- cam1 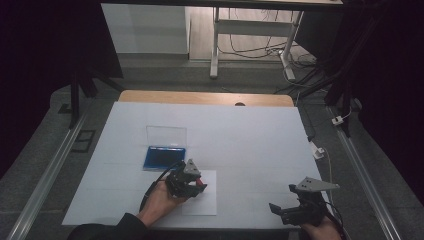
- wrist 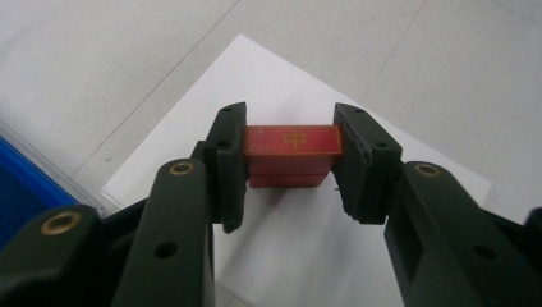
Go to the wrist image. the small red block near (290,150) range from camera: 10.0 cm
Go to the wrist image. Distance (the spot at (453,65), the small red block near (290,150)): 12.1 cm
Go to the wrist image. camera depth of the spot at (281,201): 12.7 cm
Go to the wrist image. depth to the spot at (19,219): 10.7 cm
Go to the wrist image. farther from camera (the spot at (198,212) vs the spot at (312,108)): the spot at (312,108)
